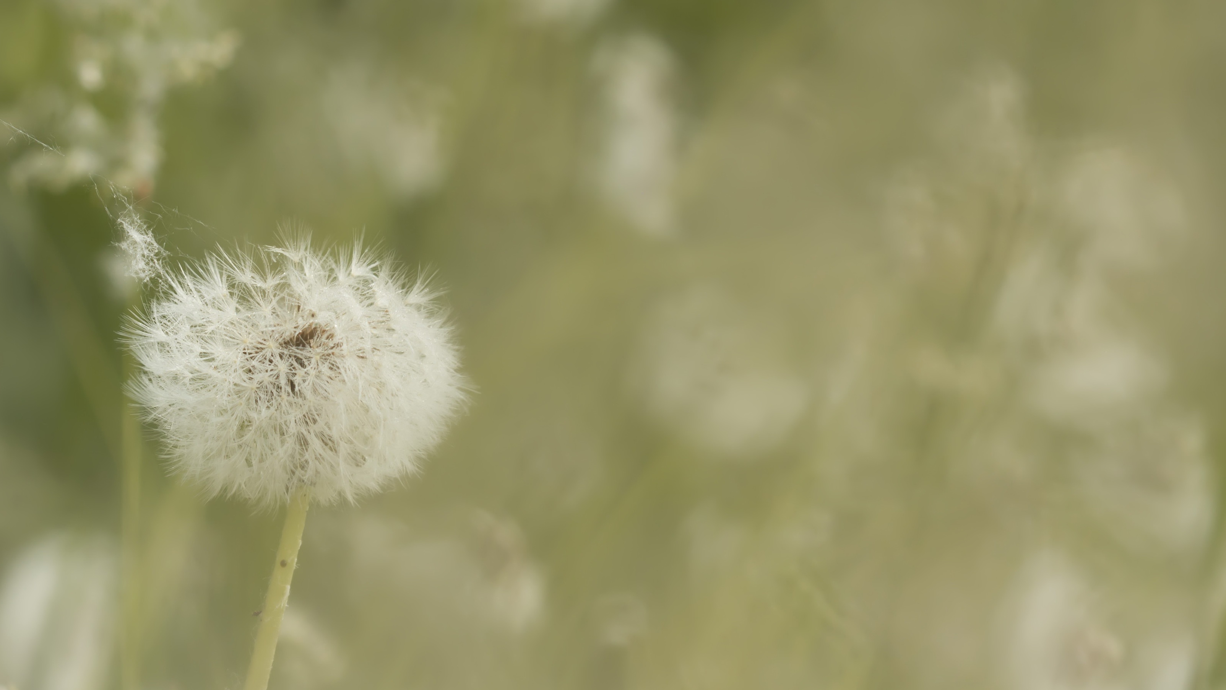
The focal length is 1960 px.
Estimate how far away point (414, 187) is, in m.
0.45
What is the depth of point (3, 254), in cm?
42.0
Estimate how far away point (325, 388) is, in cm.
24.8
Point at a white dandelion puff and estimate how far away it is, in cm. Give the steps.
Location: (297, 375)
Edges: (136, 359), (465, 386)
Size in the image = sqrt((465 - 136)**2 + (386 - 359)**2) = 330 px
Actual size ~ 4.2 cm
Depth = focal length * actual size / size in the image = 1960 * 4.2 / 330 = 24.9 cm
